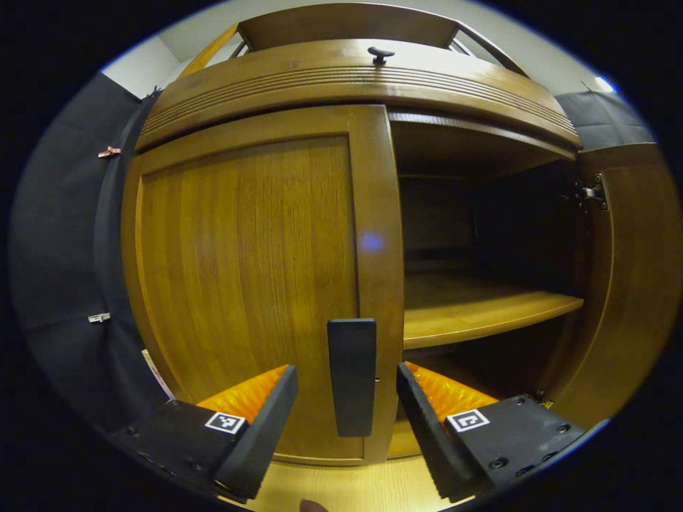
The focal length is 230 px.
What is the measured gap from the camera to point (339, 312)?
16.7cm

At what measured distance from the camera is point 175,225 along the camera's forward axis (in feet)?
0.529

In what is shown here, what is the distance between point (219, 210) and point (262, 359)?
0.484ft

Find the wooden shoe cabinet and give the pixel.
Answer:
[352,78]

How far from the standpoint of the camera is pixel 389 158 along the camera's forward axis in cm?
15.3

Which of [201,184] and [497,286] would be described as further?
[497,286]

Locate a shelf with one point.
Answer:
(480, 308)

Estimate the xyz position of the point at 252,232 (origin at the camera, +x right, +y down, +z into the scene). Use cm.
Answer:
(-6.8, -2.0, 16.2)

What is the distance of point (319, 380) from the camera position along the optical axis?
17.4cm

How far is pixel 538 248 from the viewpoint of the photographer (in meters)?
0.263

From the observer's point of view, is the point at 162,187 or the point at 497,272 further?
the point at 497,272

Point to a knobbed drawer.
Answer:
(380, 52)

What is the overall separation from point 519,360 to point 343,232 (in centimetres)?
43.2

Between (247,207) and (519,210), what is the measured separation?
16.34 inches

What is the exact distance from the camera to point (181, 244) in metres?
0.163

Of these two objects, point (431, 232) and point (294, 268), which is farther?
point (431, 232)

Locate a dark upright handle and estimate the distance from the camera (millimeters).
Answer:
(352, 377), 129 millimeters

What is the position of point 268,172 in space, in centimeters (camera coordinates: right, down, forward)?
(-5.6, -7.3, 15.7)

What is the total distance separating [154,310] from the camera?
0.553 ft

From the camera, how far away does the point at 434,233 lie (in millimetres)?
512

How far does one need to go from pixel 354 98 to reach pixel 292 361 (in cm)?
26.1
